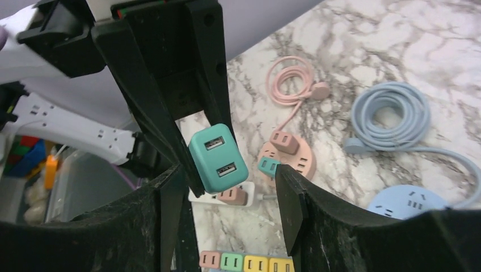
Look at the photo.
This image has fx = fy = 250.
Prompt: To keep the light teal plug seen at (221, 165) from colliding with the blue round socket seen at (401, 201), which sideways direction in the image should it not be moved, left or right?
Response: Right.

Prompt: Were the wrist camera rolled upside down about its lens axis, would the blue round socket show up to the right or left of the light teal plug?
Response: Left.

